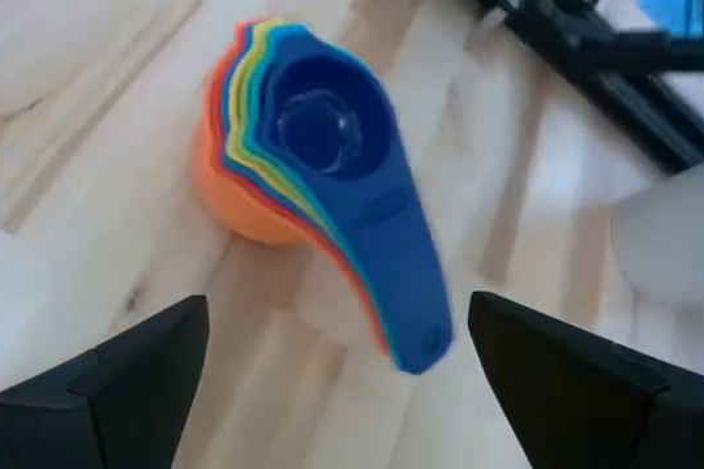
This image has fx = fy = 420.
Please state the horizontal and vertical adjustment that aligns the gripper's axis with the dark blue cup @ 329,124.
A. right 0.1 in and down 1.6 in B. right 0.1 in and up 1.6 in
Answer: B
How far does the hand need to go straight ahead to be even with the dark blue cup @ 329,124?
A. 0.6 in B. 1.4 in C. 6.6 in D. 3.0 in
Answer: D
